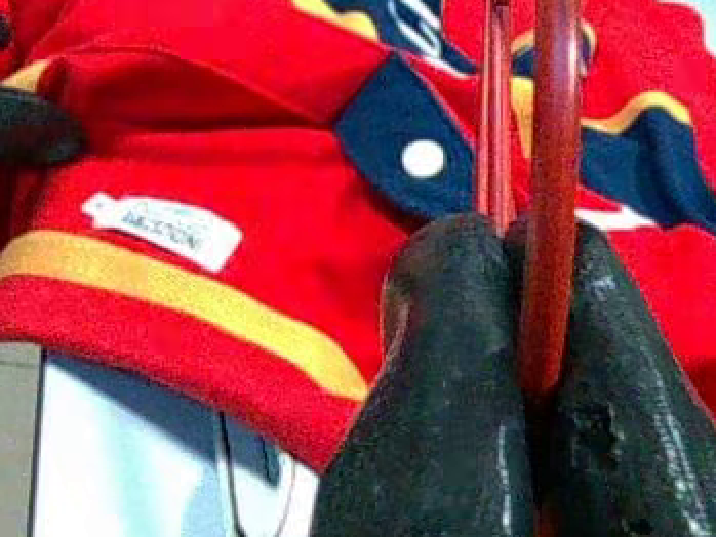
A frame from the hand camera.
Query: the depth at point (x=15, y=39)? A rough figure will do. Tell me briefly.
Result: About 378 mm from the camera.
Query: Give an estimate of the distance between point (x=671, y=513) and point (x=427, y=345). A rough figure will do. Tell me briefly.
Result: Approximately 23 mm.
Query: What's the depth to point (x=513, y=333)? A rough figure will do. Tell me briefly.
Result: Approximately 72 mm.
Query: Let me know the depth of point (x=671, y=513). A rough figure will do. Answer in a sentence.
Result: I'd estimate 57 mm.
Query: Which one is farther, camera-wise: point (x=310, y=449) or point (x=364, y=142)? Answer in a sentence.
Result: Point (x=364, y=142) is the more distant one.
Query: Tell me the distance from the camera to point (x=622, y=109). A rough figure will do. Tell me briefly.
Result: Estimated at 462 mm.
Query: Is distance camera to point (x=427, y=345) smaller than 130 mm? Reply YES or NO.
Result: YES
